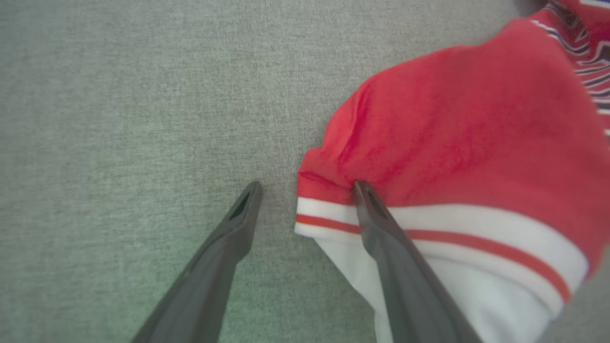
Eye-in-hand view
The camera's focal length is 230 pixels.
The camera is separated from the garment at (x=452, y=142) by 105 mm.
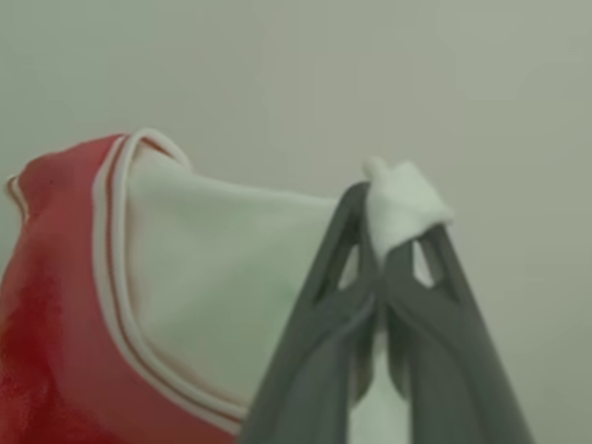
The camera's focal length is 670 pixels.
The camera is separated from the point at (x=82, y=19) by 455 mm.
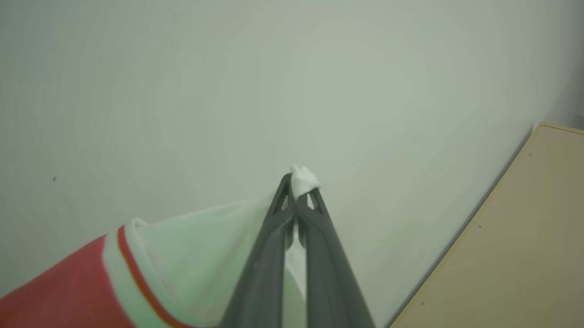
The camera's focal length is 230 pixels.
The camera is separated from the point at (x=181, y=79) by 392 mm.
